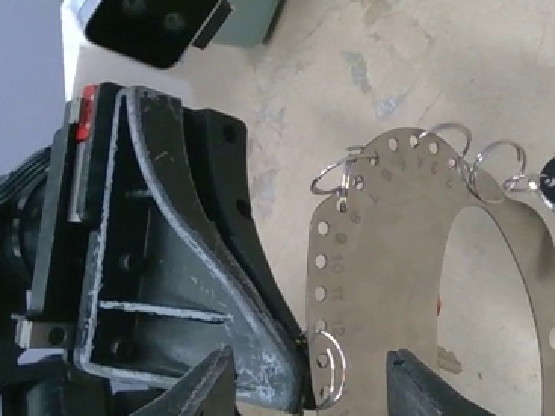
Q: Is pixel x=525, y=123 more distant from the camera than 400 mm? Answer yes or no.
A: no
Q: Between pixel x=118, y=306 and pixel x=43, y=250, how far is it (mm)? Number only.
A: 37
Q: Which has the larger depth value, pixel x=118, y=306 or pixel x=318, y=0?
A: pixel x=318, y=0
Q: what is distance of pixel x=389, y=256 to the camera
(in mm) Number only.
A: 217
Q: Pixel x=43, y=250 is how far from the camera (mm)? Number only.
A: 238
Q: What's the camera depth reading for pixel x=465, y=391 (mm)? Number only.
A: 300
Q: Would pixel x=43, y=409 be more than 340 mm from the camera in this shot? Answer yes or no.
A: yes
